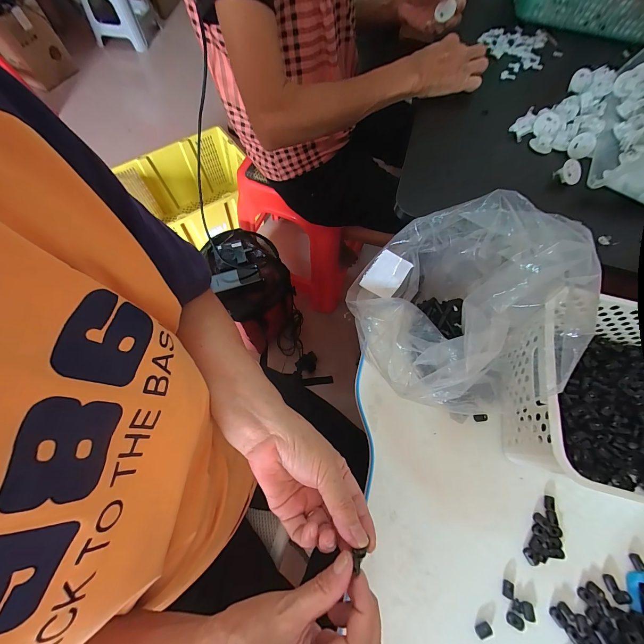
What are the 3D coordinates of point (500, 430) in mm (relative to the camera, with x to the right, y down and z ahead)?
(230, 141, 384)

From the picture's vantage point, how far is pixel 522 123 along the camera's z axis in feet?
1.547

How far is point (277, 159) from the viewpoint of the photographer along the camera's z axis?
0.648 meters

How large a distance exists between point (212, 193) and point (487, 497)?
4.771ft

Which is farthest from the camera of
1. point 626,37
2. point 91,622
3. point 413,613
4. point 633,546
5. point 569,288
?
point 626,37

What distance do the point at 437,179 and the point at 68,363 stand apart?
0.595 m

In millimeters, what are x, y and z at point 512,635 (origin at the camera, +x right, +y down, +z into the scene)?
(197, 323, 306)

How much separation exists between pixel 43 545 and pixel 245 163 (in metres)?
0.780

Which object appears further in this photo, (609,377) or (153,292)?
(609,377)

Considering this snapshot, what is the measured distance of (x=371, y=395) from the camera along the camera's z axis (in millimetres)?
397

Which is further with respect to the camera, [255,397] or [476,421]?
[476,421]

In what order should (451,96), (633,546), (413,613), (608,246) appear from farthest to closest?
(451,96), (608,246), (633,546), (413,613)

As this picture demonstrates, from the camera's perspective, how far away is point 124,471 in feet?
0.646

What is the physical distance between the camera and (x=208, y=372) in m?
0.288

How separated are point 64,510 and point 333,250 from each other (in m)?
0.857

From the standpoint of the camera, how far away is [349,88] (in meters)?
0.434

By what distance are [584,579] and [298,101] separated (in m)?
0.661

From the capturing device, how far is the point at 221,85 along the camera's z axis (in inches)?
23.18

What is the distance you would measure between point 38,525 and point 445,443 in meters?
0.380

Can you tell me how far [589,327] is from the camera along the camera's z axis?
24.8 cm

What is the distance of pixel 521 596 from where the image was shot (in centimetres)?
31.9

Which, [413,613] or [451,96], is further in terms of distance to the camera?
[451,96]

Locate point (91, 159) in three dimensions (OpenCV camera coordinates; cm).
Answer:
(-13.9, -9.8, 17.8)
